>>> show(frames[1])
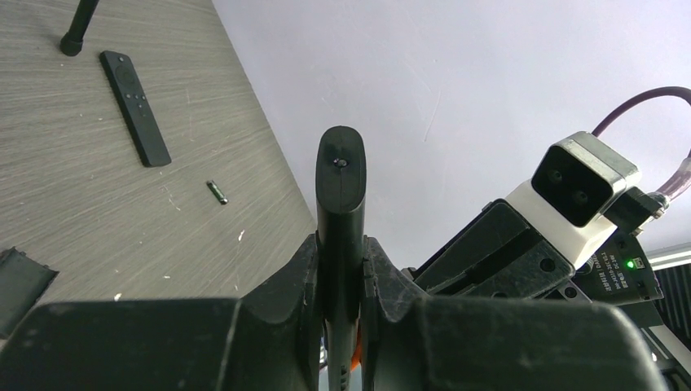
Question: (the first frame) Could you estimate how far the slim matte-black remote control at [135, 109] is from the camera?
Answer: 17.4in

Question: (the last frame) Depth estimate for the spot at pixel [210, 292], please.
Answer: 18.6in

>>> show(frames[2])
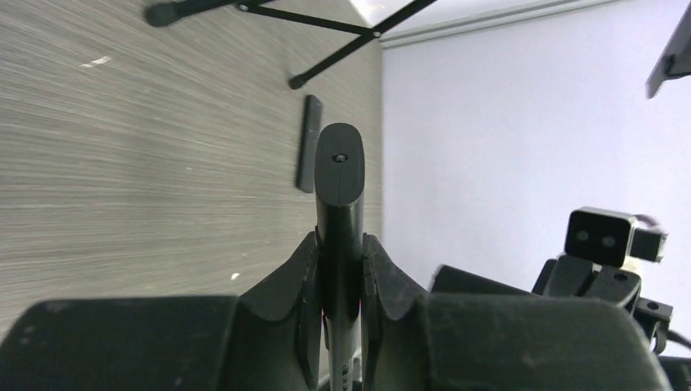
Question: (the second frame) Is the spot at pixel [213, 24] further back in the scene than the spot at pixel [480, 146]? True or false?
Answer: False

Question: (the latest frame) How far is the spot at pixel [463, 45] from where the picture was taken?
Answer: 33.0in

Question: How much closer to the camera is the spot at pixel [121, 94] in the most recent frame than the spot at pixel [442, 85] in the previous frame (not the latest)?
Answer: 18.0in

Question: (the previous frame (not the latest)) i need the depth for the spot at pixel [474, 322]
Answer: 1.3in

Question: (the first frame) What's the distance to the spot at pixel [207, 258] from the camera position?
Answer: 19.2in

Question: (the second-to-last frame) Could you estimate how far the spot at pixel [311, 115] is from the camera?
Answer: 31.6in

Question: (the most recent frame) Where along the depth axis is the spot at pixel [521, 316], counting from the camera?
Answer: 1.3in

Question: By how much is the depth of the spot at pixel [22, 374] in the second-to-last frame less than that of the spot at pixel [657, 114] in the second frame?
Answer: 25.7in

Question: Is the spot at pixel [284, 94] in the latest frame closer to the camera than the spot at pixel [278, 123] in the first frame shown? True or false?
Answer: True

